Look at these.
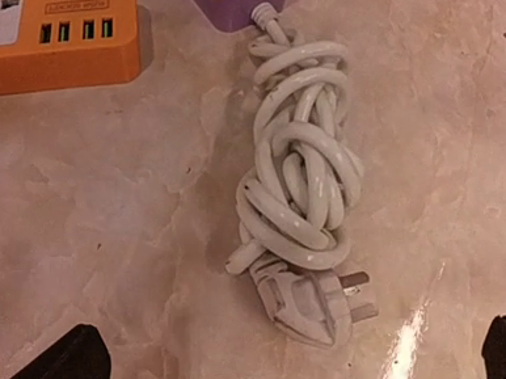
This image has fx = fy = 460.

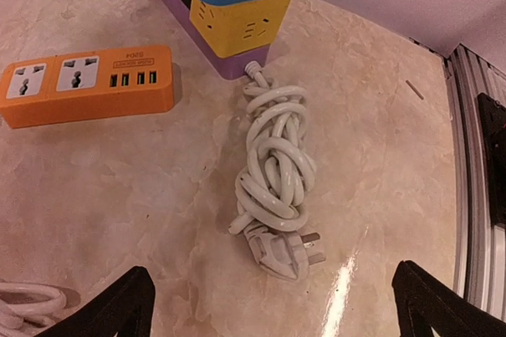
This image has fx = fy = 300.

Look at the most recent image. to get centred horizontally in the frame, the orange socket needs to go right.
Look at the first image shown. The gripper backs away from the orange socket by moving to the right.
